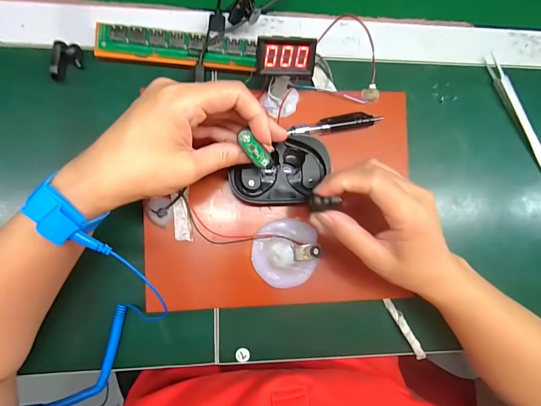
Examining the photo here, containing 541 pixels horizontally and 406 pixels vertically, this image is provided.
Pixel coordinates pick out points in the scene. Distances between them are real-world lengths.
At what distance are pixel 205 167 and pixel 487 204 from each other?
0.962ft

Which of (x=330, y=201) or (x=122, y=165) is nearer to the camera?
(x=122, y=165)

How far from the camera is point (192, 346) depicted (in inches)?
12.29

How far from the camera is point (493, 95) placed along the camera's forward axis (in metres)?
0.35

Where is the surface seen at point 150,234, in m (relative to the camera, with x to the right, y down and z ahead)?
(-0.107, 0.029, 0.302)

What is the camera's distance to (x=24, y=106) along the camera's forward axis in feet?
1.05

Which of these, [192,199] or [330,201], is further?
[192,199]

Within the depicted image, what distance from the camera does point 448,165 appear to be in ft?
1.17

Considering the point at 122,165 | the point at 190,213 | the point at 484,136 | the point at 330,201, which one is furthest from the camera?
the point at 484,136

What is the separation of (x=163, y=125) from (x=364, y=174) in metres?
0.13

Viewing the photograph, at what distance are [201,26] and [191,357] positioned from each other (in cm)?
30.8

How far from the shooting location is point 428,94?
0.36 meters

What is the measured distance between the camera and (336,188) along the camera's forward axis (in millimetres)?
240

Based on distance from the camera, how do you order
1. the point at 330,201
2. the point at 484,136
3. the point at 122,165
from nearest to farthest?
the point at 122,165
the point at 330,201
the point at 484,136

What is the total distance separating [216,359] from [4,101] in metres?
0.31

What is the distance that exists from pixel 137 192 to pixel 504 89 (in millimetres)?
367

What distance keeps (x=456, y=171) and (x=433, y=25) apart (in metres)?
0.15

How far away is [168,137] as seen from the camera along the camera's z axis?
21.8 centimetres

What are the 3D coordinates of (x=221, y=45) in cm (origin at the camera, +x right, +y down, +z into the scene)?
(-4.5, -14.2, 31.9)

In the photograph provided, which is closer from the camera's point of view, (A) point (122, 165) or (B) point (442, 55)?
(A) point (122, 165)

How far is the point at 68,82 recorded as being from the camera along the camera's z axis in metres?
0.32

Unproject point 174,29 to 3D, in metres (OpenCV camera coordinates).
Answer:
(-0.087, -0.156, 0.316)

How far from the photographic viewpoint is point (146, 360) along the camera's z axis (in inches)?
12.08
